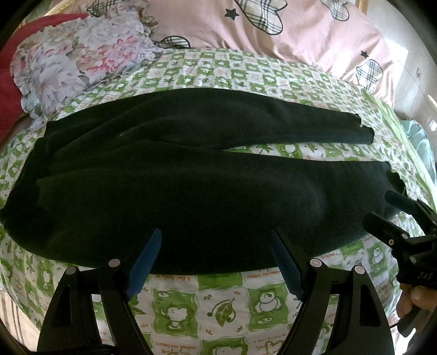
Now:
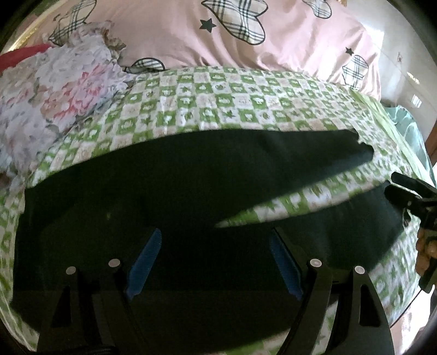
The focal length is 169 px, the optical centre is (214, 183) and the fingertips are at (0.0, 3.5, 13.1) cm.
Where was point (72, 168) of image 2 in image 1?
[96, 106]
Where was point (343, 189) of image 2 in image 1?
[339, 153]
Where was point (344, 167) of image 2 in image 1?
[343, 140]
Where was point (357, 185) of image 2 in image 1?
[354, 155]
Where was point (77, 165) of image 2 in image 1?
[101, 105]
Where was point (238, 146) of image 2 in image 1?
[245, 103]
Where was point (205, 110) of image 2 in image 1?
[221, 78]
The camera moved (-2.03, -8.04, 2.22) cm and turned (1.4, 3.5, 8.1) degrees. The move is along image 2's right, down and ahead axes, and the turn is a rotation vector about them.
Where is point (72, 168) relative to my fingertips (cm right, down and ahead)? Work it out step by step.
Match in image 1: (96, 106)
Lens distortion: too large to triangulate
Estimated depth ≈ 20.2 cm
Right of the camera ≈ -23.3 cm
Down from the camera ≈ -2.5 cm
From the fingertips = (right, down, depth) - fingertips = (-23.3, -2.5, 20.2) - (0.0, 3.5, 13.1) = (-23.3, -6.0, 7.1) cm
Is that point where the fingertips would close? no
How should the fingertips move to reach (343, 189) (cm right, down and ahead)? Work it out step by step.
Match in image 1: (339, 153)
Lens distortion: too large to triangulate
Estimated depth ≈ 21.2 cm
Right of the camera ≈ 20.6 cm
Down from the camera ≈ 0.9 cm
From the fingertips = (right, down, depth) - fingertips = (20.6, 0.9, 21.2) - (0.0, 3.5, 13.1) = (20.6, -2.6, 8.1) cm
Is that point where the fingertips would close? no
